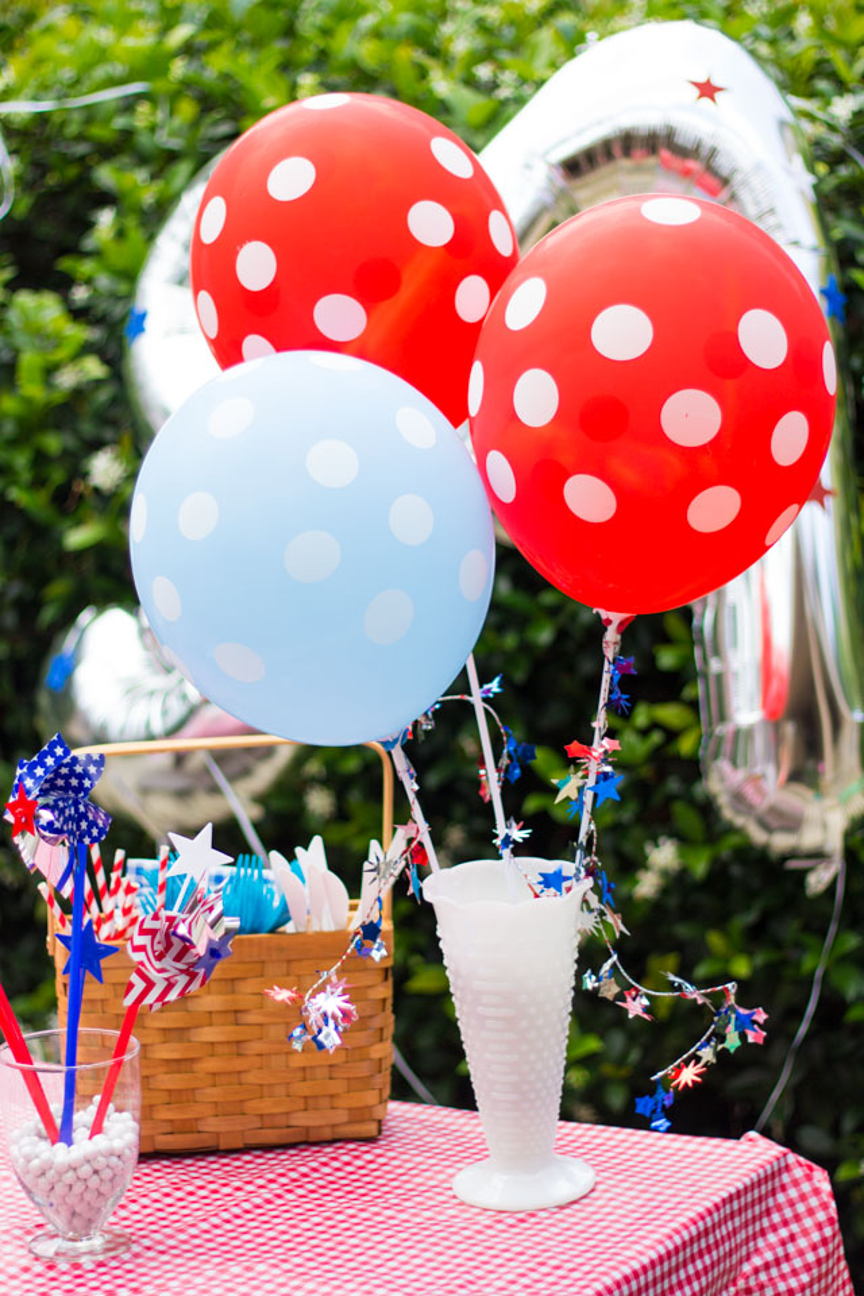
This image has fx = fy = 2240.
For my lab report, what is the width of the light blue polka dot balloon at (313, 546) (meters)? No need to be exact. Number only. 0.3
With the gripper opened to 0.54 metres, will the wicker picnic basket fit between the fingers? yes
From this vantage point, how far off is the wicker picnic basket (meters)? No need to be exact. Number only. 1.7
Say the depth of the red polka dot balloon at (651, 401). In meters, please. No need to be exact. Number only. 1.5
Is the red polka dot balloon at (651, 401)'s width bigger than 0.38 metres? no
